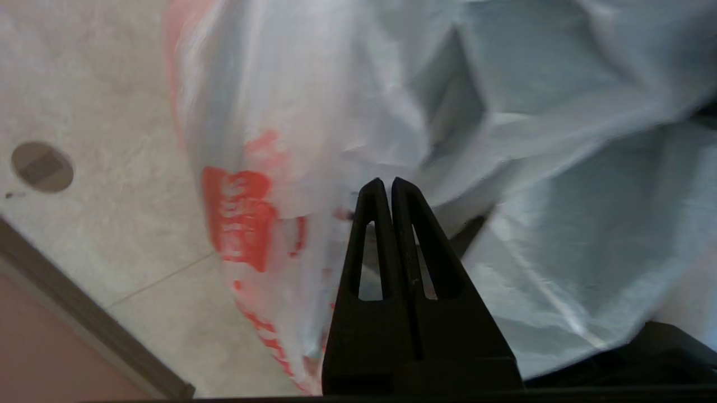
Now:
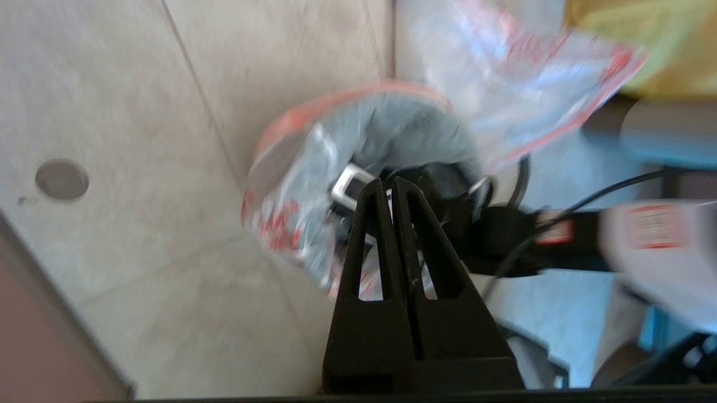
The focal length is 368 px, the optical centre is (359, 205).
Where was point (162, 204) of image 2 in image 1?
[166, 185]
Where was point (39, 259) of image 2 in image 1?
[52, 260]
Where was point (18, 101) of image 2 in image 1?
out of view
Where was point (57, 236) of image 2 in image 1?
[62, 233]
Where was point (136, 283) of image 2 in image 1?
[162, 281]
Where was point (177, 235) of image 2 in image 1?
[194, 224]
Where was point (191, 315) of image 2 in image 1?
[235, 315]
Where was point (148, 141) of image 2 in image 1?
[126, 103]
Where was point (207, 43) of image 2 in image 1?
out of view
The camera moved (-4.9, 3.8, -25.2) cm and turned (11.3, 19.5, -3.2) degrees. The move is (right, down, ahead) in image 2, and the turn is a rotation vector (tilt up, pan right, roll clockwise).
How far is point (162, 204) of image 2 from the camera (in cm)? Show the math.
Match in image 1: (166, 185)
Lens distortion: small
With the camera's turn undone = (166, 185) rotated by (-11.3, -19.5, 3.2) degrees = (-41, 245)
Parallax in x = -41 − 162 = -203 px
Pixels from centre = -41 − 359 = -400 px
Depth = (focal length × move right − pixels from centre × move ahead) ÷ parallax = (368 × (-4.9) − (-400) × (-25.2)) ÷ (-203) = (-1803.2 − 10080) ÷ (-203) = -11883.2 ÷ (-203) = 58.5 cm
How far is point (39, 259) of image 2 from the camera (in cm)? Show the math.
Match in image 1: (52, 260)
Lens distortion: small
With the camera's turn undone = (52, 260) rotated by (-11.3, -19.5, 3.2) degrees = (-307, 357)
Parallax in x = -307 − 39 = -346 px
Pixels from centre = -307 − 359 = -666 px
Depth = (focal length × move right − pixels from centre × move ahead) ÷ parallax = (368 × (-4.9) − (-666) × (-25.2)) ÷ (-346) = (-1803.2 − 16783.2) ÷ (-346) = -18586.4 ÷ (-346) = 53.7 cm
